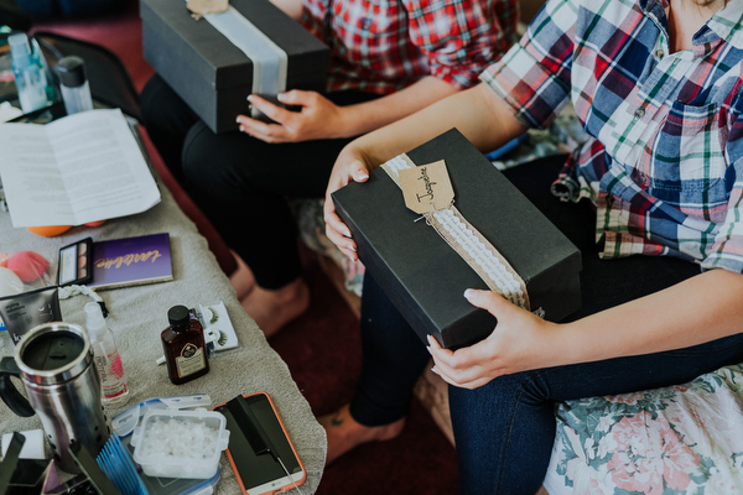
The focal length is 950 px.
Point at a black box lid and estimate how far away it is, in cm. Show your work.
Location: (437, 262)
Edge pixels: (336, 206), (578, 285)
Apparent span = √((578 - 336)² + (285 - 206)²) = 255 px
Physical span ≈ 30.5 cm
Distance = focal length × physical span / apparent span = 950 × 30.5 / 255 = 113.6 cm
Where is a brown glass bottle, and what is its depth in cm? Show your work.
Location: (183, 347)
Edge pixels: (178, 306), (188, 380)
Apparent span = √((188 - 178)² + (380 - 306)²) = 75 px
Physical span ≈ 8.9 cm
Distance = focal length × physical span / apparent span = 950 × 8.9 / 75 = 112.7 cm
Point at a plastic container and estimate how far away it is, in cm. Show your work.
Location: (183, 442)
Edge pixels: (133, 447), (228, 439)
Apparent span = √((228 - 133)² + (447 - 439)²) = 95 px
Physical span ≈ 10.5 cm
Distance = focal length × physical span / apparent span = 950 × 10.5 / 95 = 105.0 cm
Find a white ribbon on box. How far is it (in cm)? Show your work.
Location: (469, 244)
Edge pixels: (389, 160), (529, 308)
Apparent span = √((529 - 389)² + (308 - 160)²) = 204 px
Physical span ≈ 23.9 cm
Distance = focal length × physical span / apparent span = 950 × 23.9 / 204 = 111.3 cm
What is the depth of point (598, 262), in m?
1.317
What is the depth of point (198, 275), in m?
1.301
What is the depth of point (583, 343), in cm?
112.6
